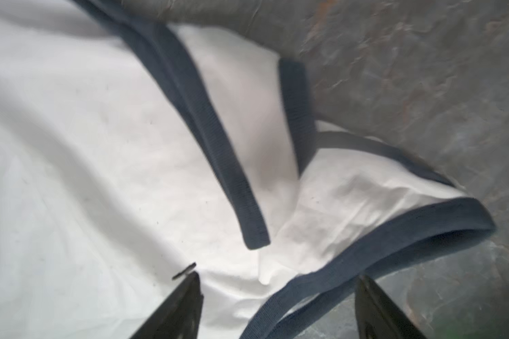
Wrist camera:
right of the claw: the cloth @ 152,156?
nope
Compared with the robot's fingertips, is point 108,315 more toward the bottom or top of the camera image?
Point 108,315 is closer to the bottom edge than the robot's fingertips.
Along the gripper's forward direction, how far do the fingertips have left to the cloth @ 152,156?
11.5 centimetres from the fingertips.
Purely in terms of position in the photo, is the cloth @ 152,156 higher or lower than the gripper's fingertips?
In the photo, the cloth @ 152,156 appears higher than the gripper's fingertips.
